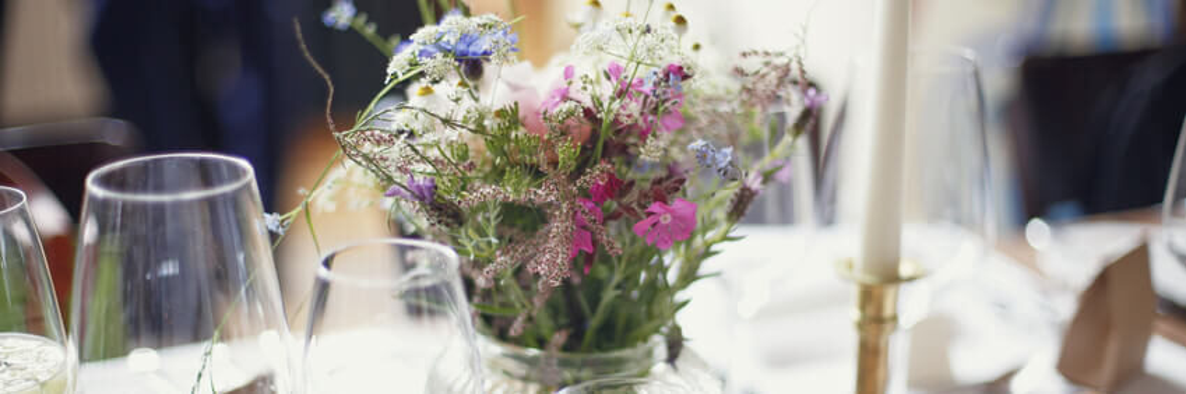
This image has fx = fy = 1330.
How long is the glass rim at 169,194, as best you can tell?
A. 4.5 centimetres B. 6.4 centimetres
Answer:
B
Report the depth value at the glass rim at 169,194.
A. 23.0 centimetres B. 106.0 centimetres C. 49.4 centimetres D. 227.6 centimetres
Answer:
C
